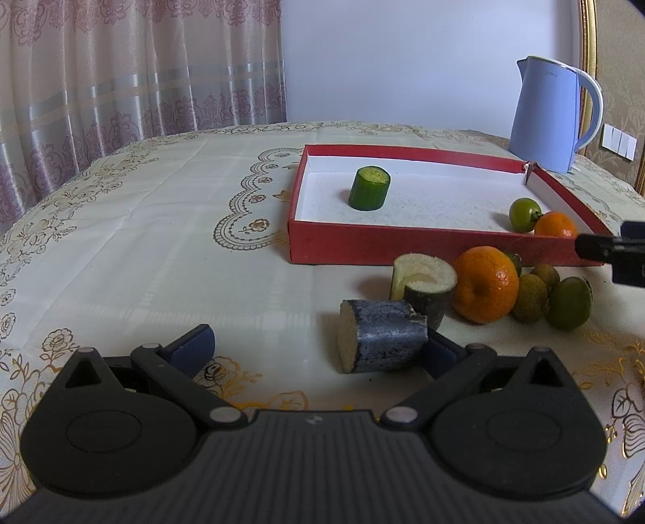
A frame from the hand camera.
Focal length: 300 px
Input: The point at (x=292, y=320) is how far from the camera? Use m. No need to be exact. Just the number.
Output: 0.17
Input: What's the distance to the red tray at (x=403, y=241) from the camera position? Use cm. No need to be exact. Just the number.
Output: 19
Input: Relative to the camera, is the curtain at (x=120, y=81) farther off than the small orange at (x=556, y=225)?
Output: yes
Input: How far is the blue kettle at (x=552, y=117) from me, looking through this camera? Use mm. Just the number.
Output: 397
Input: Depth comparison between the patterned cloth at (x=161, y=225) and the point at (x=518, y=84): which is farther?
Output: point at (x=518, y=84)
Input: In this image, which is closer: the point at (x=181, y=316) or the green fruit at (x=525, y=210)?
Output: point at (x=181, y=316)
